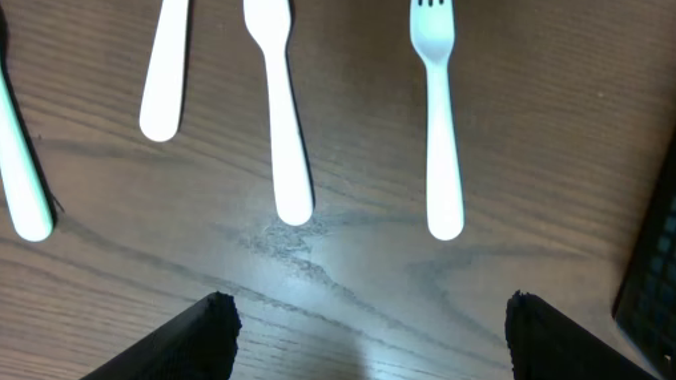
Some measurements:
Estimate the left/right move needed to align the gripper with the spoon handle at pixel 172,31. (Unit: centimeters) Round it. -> 11 cm left
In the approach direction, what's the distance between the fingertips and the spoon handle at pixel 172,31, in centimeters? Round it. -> 18 cm
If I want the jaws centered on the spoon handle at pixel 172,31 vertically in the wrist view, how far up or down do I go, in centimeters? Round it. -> 3 cm up
